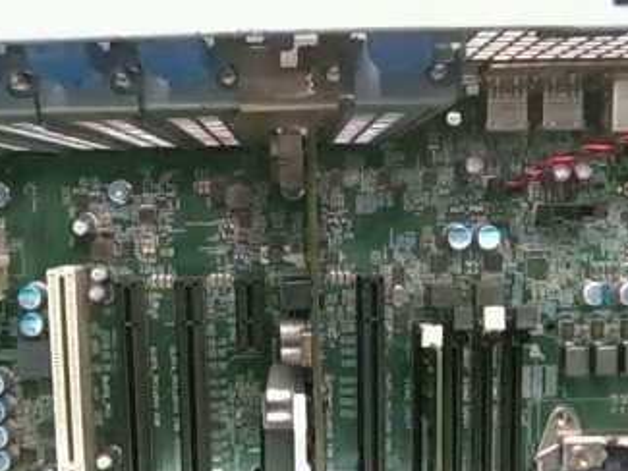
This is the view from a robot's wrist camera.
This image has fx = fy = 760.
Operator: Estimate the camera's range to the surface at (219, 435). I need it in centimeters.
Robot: About 26.2 centimeters.
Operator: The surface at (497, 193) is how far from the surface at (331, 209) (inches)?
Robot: Best guess: 2.2 inches.
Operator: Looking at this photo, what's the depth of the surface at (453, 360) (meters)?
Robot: 0.260 meters from the camera.
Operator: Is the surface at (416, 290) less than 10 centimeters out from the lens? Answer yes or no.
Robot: no
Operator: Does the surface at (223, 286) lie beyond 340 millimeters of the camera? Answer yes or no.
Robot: no
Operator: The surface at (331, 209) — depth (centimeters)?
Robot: Maybe 26.0 centimeters.
